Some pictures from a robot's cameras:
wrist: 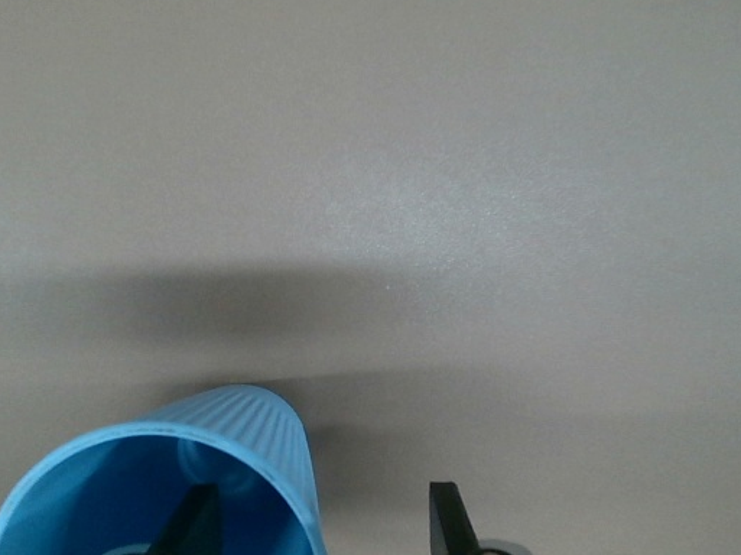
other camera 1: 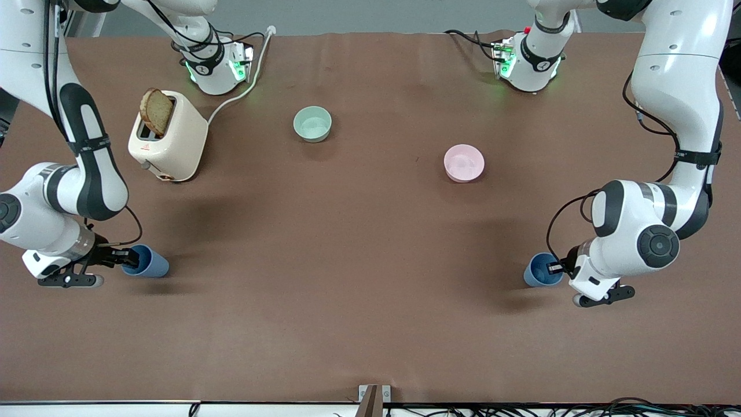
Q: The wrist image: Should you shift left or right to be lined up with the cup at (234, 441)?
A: left
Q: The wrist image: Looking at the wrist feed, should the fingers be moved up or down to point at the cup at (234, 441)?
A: up
